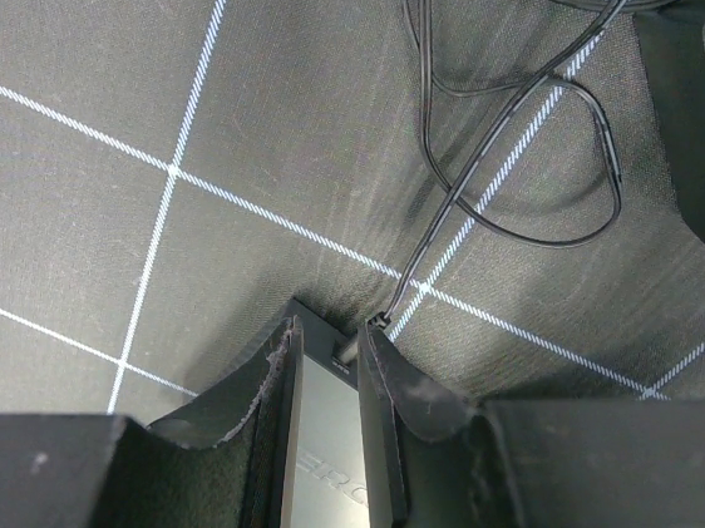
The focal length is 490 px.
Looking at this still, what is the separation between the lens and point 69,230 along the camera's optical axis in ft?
0.65

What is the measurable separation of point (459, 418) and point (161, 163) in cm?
14.7

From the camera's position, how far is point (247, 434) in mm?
66

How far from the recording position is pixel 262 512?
70 millimetres

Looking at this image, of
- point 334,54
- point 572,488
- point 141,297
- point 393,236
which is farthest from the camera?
point 141,297

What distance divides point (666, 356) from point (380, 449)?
162 mm

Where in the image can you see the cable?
(502, 157)

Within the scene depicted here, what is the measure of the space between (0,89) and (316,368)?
0.15m

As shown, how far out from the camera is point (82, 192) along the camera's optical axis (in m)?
0.19

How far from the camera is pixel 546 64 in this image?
14.7 cm

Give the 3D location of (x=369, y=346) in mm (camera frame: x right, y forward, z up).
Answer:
(4, 118, -20)

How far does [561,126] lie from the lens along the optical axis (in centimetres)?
15.5

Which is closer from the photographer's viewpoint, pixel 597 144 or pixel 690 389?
pixel 597 144

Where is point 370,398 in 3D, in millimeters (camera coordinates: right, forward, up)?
(4, 99, -27)

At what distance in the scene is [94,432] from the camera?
3.2cm

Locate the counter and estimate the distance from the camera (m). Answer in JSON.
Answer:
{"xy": [88, 220], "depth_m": 0.194}

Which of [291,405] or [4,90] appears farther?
[4,90]

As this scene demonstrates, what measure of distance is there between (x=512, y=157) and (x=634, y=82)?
3.9cm

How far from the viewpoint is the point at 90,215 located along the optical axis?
0.632ft
